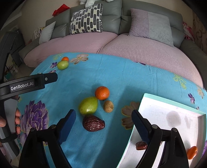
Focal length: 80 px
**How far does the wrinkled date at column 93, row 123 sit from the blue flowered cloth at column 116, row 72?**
It's about 0.172 meters.

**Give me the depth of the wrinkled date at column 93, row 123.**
Close to 0.133 meters.

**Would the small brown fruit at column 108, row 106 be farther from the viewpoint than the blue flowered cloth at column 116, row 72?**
no

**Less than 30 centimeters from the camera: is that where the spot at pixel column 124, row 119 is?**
yes

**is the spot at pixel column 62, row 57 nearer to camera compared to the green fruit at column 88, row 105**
no

